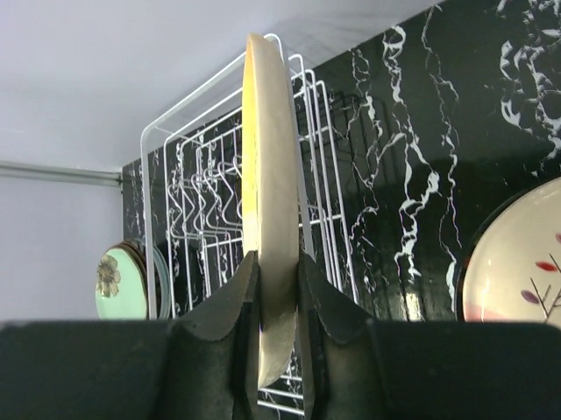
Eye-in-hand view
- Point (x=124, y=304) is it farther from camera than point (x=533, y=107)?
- Yep
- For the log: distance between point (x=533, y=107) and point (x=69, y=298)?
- 0.948 meters
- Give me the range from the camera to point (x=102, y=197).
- 0.901 meters
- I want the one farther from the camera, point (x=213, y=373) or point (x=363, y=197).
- Point (x=363, y=197)
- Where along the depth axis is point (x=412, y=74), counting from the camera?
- 0.368 meters
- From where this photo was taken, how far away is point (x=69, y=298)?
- 0.818 meters
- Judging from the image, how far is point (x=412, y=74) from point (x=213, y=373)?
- 0.391 meters
